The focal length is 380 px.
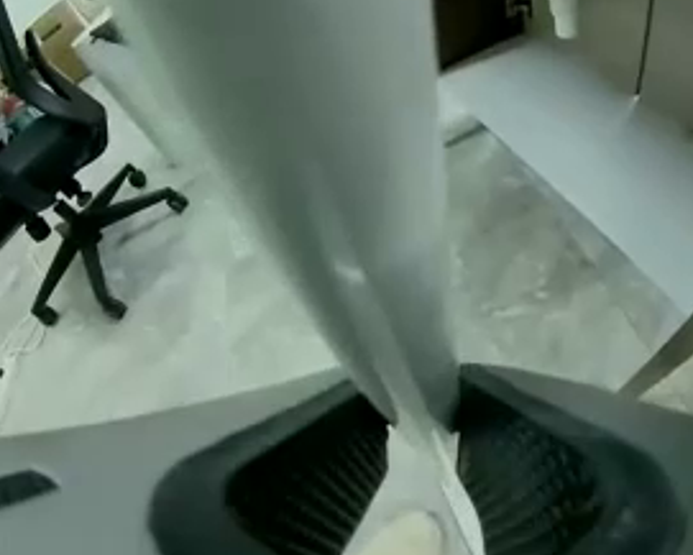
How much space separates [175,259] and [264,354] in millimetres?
492

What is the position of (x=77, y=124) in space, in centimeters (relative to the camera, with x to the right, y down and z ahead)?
(-74.0, -36.3, 92.1)

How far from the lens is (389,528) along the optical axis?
0.634 meters

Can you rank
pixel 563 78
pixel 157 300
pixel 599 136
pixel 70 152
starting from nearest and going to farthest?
pixel 599 136 → pixel 563 78 → pixel 70 152 → pixel 157 300

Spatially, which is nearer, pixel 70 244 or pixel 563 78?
pixel 563 78

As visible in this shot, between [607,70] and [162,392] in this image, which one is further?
[162,392]

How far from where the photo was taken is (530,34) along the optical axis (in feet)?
2.388

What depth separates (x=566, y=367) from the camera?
24.32 inches

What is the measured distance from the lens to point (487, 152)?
88.9 centimetres

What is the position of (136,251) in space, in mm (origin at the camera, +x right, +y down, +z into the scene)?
(-707, -61, 1288)

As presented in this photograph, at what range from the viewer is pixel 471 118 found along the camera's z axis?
95.3 cm

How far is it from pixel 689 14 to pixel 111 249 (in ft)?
5.680

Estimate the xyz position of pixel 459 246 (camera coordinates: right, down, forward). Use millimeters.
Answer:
(239, -60, 809)

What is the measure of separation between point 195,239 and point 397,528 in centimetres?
93.2

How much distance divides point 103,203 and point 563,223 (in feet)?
4.693

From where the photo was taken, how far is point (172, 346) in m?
1.023

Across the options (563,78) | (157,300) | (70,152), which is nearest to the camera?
(563,78)

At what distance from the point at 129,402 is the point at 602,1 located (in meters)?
1.420

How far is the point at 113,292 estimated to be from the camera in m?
1.237

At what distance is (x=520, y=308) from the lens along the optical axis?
69.6 centimetres

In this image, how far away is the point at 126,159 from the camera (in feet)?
5.421

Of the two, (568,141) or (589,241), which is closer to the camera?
(568,141)

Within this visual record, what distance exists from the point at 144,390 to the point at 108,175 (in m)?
1.141
